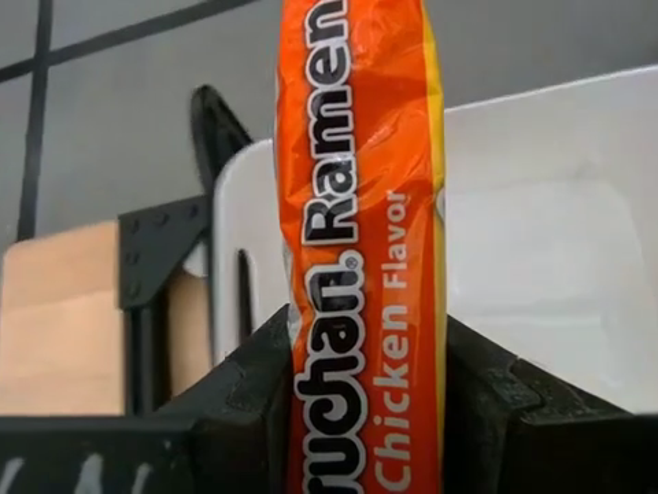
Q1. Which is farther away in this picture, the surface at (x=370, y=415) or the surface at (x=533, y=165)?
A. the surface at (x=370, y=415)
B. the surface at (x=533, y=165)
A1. B.

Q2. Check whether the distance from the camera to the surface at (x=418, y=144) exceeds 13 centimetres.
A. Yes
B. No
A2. B.

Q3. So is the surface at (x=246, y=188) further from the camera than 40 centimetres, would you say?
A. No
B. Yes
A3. A.

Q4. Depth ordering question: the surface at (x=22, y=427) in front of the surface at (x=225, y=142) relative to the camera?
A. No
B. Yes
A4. B.

